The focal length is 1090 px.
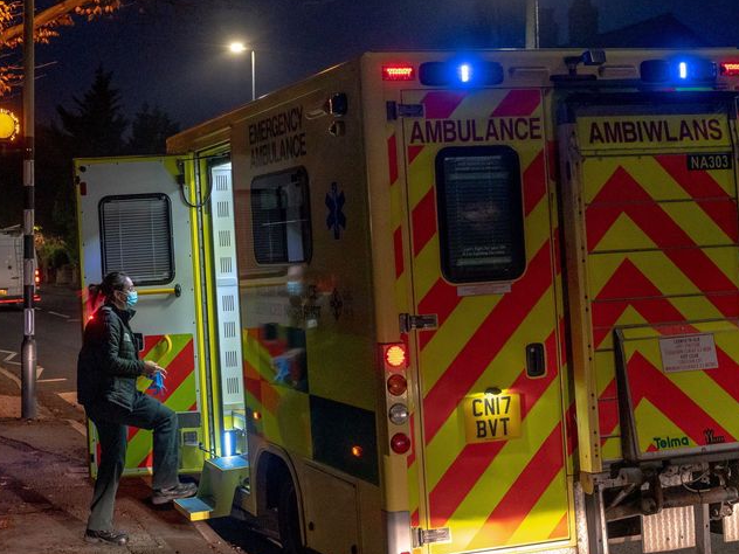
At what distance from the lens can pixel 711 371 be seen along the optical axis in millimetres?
5831

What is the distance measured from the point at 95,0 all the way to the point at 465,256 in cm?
1126

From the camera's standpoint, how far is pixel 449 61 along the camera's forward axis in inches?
220

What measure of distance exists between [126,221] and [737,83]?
477cm

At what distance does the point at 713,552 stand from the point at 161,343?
4279 mm

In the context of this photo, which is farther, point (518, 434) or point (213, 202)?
point (213, 202)

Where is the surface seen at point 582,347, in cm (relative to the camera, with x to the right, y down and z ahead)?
(106, 35, 567)

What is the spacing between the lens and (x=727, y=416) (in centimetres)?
584

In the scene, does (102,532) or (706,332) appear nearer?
(706,332)

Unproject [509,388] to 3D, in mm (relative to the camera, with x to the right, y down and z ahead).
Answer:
(697, 562, 5693)

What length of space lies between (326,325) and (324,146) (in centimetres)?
97

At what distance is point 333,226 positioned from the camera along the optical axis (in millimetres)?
5797

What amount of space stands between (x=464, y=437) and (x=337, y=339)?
0.83m

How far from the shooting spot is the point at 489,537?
566cm

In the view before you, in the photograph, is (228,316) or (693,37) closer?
(228,316)

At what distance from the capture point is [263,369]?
692 centimetres

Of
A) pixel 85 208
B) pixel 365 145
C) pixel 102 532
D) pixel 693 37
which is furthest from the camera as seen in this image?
pixel 693 37

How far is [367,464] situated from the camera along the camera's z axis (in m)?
5.58

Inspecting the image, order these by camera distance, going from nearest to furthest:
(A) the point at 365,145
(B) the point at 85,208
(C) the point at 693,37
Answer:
(A) the point at 365,145
(B) the point at 85,208
(C) the point at 693,37

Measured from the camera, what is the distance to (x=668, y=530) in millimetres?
5923

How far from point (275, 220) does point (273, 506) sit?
76.1 inches

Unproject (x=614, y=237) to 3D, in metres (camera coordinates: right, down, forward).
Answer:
(1.24, -0.20, 5.76)

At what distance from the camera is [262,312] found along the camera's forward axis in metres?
6.88
